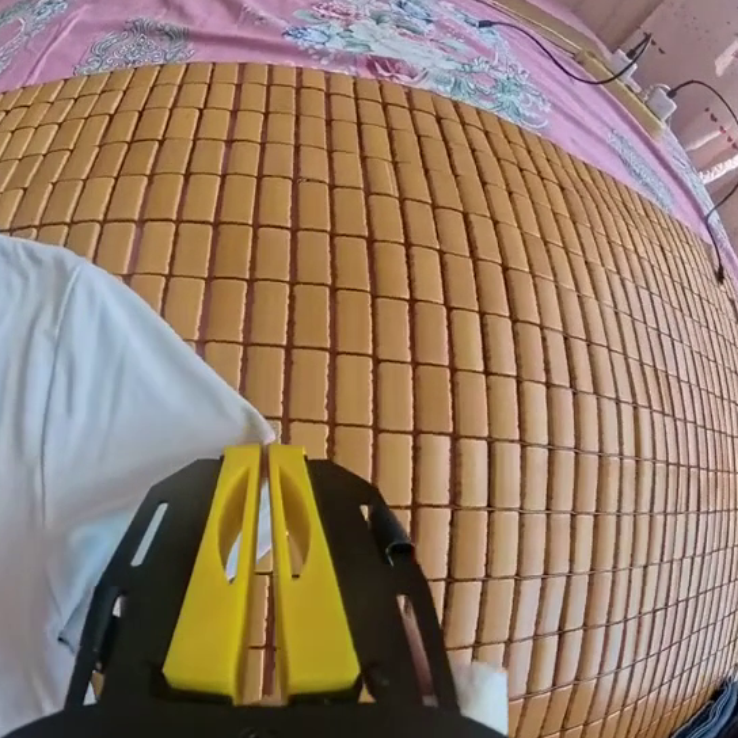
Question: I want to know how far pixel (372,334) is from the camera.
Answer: 0.234 m

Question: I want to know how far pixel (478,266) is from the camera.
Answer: 0.275 m

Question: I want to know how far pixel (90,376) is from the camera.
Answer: 0.171 m

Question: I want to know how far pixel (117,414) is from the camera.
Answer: 0.171 m

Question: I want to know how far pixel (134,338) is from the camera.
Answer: 0.186 m

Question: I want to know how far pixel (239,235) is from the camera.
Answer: 0.230 m

